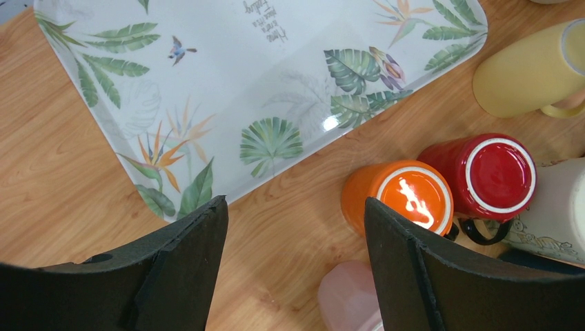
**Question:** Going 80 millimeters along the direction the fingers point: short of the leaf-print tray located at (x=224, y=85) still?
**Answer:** yes

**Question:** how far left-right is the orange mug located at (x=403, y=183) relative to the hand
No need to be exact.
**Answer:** right 94 millimeters

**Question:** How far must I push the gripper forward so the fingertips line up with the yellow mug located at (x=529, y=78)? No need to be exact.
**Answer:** about 181 millimeters

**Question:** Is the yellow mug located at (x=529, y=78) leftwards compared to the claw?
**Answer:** no

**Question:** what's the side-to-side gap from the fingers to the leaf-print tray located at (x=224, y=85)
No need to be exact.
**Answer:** left 81 millimeters

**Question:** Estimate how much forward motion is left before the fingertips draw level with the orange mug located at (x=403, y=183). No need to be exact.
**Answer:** about 76 millimeters

